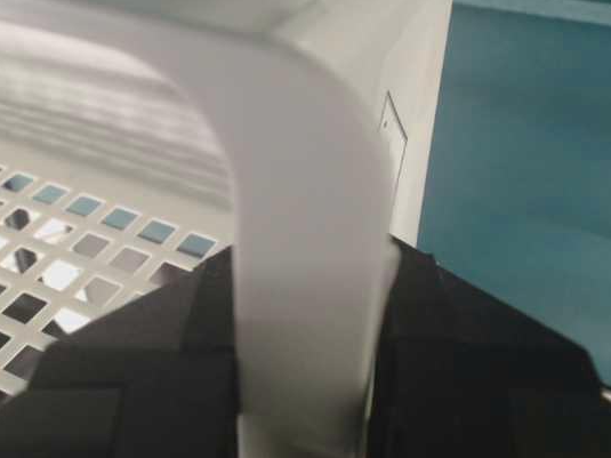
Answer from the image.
the point at (520, 138) depth estimate (centimetres) = 52
the point at (195, 297) distance from viewpoint (centimetres) = 12
the point at (520, 138) / the point at (466, 265) distance (centimetres) = 12
